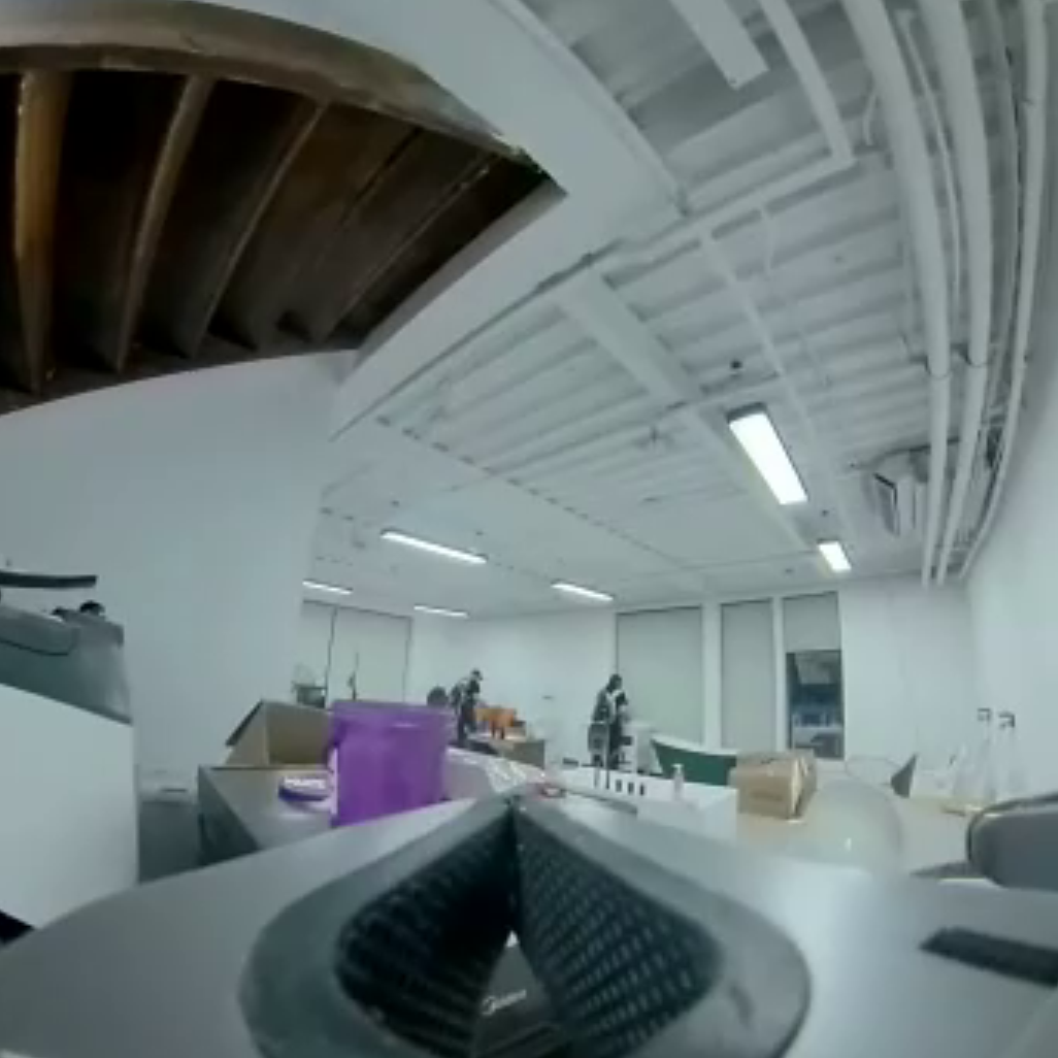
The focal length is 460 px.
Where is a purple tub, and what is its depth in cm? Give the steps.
Pixel: (385, 759)
Edges: (329, 762), (447, 762)
Span in pixels = 447 - 329 = 118 px
Actual span ~ 14.1 cm
Distance = focal length * actual span / span in pixels = 460 * 14.1 / 118 = 55.0 cm
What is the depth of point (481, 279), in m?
1.453
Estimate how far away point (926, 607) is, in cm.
420.4
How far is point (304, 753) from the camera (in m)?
1.301
